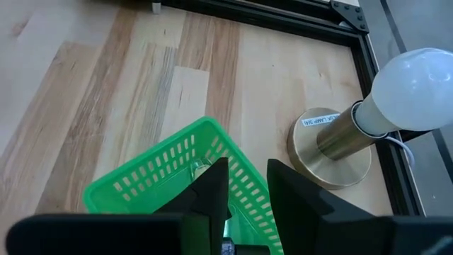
Centering the claw on the basket at pixel x=148, y=180 means moving it 7.7 centimeters to the left and 5.7 centimeters down.
In the pointing direction, the distance still to close between the jaws and the basket at pixel x=148, y=180 is 7.5 centimeters.
